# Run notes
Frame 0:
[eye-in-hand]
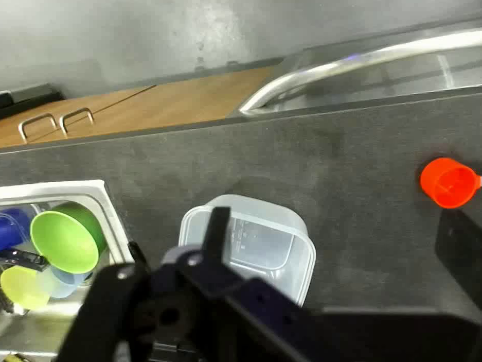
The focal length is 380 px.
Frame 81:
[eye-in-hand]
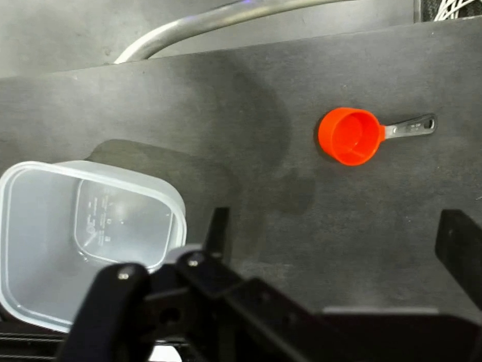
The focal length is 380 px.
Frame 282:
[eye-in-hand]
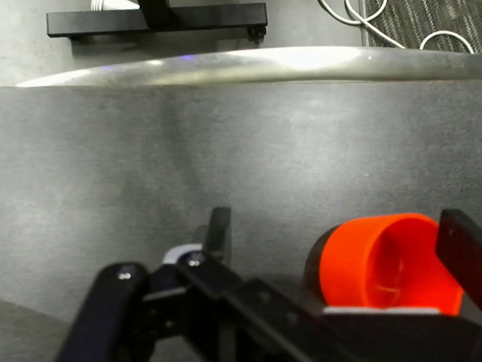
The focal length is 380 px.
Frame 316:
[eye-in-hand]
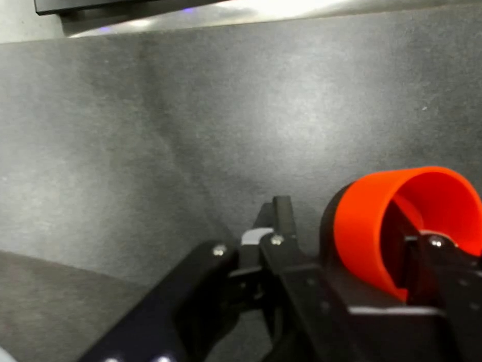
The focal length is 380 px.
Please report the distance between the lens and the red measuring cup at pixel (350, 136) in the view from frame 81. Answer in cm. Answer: 35.8 cm
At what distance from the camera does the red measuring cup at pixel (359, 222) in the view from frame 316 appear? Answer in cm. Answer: 14.6 cm
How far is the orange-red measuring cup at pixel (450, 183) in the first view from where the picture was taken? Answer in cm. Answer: 42.4 cm
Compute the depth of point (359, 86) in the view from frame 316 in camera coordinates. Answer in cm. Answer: 17.9 cm
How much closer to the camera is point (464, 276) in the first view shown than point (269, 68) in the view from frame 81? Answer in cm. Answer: 24.2 cm
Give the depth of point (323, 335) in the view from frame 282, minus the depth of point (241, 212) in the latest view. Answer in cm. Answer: -10.0 cm
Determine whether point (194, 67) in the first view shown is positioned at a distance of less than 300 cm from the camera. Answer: Yes
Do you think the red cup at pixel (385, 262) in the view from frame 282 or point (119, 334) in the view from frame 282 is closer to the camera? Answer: Point (119, 334) in the view from frame 282
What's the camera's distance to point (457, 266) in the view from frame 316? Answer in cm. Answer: 10.0 cm
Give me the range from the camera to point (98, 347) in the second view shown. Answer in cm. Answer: 8.2 cm
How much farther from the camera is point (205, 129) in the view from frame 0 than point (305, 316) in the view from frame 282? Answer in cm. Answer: 42.9 cm
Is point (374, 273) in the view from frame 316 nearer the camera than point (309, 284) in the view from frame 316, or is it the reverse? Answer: Point (309, 284) in the view from frame 316
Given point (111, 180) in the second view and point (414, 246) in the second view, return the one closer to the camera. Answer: Point (111, 180) in the second view
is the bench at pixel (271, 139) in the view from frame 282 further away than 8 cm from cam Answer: Yes
